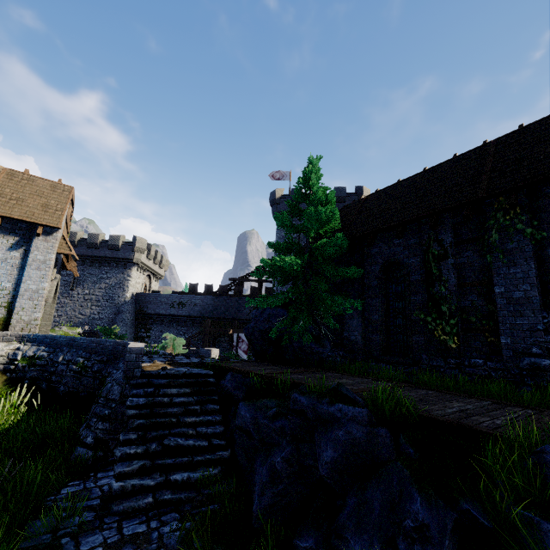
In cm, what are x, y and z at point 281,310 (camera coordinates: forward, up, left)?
(1193, -155, -28)

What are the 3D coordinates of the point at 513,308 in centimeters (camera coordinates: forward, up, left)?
(798, -96, -692)

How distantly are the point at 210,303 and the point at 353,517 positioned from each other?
32092 millimetres

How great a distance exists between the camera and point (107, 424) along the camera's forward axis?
6.72 meters

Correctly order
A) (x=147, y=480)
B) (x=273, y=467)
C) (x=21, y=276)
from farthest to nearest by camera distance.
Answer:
1. (x=21, y=276)
2. (x=147, y=480)
3. (x=273, y=467)

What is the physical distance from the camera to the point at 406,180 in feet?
43.9

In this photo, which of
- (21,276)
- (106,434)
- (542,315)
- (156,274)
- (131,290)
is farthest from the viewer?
(156,274)

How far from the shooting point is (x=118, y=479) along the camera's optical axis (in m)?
5.15

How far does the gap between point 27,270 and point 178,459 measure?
13.3 metres

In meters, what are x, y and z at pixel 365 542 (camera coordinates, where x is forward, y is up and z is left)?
(2.95, -2.87, -0.97)

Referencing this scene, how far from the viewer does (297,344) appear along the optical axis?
35.0 feet

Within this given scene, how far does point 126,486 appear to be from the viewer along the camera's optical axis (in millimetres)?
5000

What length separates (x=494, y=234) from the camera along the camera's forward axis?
861 centimetres

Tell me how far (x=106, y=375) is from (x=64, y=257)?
11.2 metres

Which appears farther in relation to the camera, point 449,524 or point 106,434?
point 106,434

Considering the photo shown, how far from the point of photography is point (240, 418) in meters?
5.64

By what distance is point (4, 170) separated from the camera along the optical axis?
14.6 m

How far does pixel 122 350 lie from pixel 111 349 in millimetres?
728

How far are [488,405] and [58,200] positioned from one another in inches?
792

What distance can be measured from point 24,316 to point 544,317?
20.1 m

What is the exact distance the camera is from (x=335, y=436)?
3973 millimetres

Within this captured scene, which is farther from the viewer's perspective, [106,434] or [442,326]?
[442,326]

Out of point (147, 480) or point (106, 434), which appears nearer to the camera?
point (147, 480)
